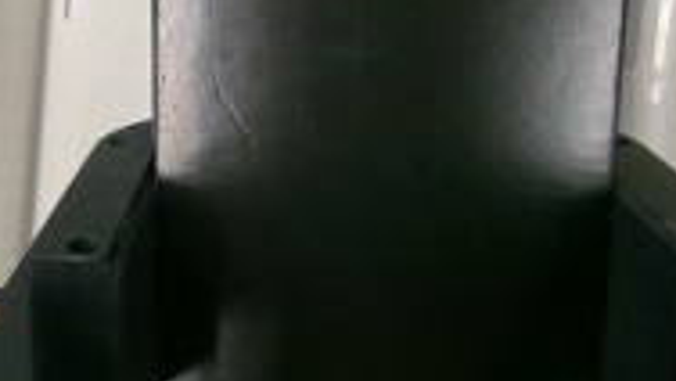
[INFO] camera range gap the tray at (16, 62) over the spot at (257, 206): 16 cm
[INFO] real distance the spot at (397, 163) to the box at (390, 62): 1 cm
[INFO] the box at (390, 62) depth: 8 cm
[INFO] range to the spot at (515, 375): 9 cm
